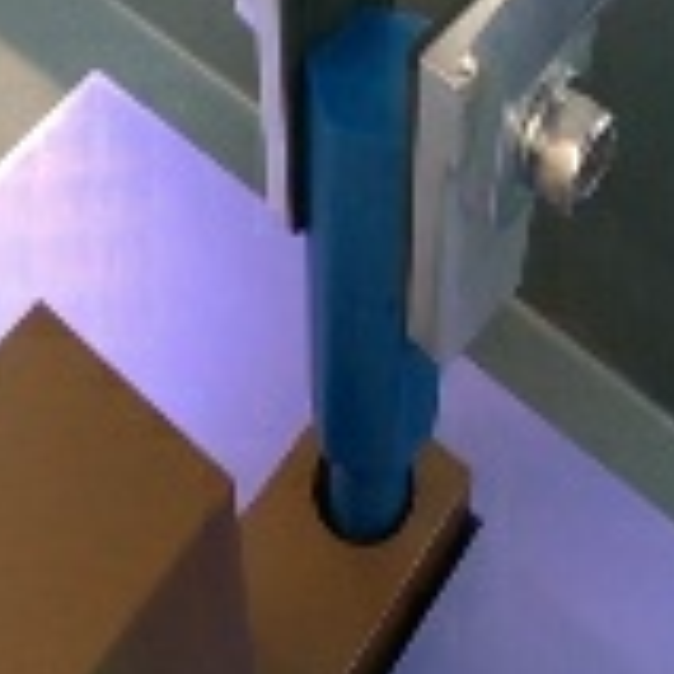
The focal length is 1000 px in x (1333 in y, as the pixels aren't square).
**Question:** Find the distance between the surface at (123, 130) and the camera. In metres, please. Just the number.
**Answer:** 0.244

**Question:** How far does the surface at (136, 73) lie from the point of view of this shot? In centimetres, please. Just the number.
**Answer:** 33.4

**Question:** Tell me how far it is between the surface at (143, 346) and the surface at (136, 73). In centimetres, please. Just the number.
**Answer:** 14.2

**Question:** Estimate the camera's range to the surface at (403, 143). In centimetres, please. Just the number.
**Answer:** 12.7

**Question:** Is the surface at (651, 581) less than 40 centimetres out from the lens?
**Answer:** yes

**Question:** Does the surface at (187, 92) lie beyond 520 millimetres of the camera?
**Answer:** no

